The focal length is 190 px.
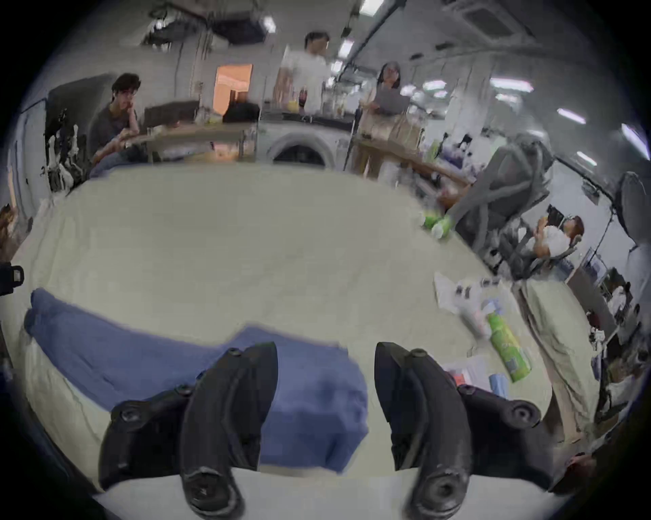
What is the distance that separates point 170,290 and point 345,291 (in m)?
0.28

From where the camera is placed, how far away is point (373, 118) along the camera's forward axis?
1.20 meters

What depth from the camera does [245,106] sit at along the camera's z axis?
2.688 feet

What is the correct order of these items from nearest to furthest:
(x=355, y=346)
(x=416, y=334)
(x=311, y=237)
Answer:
(x=355, y=346), (x=416, y=334), (x=311, y=237)

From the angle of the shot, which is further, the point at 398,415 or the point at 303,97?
the point at 303,97

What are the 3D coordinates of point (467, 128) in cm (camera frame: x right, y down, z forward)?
(430.2, -399.1, 384.8)

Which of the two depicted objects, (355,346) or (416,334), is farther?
(416,334)

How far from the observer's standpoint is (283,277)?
0.30m

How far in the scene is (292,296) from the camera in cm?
27.6

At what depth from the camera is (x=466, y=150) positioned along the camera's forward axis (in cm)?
267.6

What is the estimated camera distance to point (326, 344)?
9.02 inches

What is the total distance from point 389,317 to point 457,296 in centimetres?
17.0

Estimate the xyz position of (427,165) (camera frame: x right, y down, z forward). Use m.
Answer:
(0.709, -0.656, 1.114)

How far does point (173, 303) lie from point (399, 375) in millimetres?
288

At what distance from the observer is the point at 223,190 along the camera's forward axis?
19.82 inches

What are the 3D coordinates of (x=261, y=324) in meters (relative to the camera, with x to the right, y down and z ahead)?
(-0.082, 0.084, 0.232)

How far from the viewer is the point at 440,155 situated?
1292 mm

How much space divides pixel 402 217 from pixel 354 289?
1.324ft

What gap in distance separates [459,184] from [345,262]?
146.3cm

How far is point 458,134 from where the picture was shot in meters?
4.07

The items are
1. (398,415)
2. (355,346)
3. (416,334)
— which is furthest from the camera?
(416,334)

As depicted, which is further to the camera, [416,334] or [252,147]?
[252,147]

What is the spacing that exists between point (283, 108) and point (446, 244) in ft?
3.71
